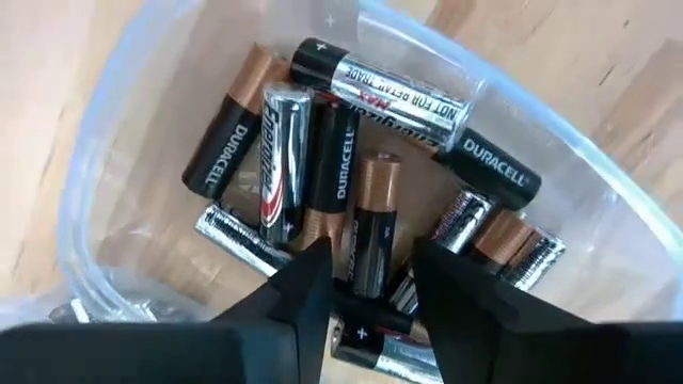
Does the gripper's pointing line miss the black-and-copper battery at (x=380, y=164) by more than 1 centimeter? Yes.
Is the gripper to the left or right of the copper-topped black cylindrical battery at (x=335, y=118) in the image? Right.
